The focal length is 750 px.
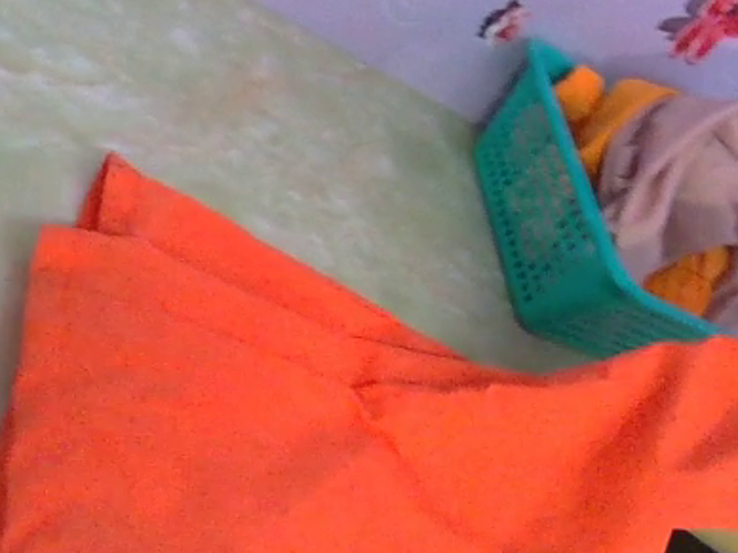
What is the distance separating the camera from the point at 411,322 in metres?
0.513

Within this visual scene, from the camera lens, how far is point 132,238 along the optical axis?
363mm

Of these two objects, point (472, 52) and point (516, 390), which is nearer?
point (516, 390)

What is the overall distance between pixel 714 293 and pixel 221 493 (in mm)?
466

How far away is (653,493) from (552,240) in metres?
0.226

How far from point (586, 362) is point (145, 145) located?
413 millimetres

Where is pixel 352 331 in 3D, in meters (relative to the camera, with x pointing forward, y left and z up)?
(0.440, 0.010, -0.032)

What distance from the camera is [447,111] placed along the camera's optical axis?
71.9cm

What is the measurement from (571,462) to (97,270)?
27.4cm

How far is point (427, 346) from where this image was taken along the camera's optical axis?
0.481 m

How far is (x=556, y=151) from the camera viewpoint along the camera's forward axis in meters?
0.589

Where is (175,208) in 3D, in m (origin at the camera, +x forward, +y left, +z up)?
(0.399, 0.105, 0.037)

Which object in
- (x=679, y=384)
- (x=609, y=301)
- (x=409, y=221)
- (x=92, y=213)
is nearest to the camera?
(x=92, y=213)

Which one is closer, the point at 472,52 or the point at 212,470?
the point at 212,470

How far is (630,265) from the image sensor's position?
1.863 ft

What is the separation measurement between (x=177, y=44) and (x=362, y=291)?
8.16 inches

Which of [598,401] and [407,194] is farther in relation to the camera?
[407,194]

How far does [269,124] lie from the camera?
0.517m

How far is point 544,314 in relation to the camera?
586 millimetres

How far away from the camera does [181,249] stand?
38.8cm

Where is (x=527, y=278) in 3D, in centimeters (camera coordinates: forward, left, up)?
(60.1, -12.2, -0.2)

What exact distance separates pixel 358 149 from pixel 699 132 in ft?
0.807

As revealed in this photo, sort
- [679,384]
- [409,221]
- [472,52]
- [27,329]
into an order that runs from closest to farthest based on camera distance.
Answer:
[27,329]
[679,384]
[409,221]
[472,52]
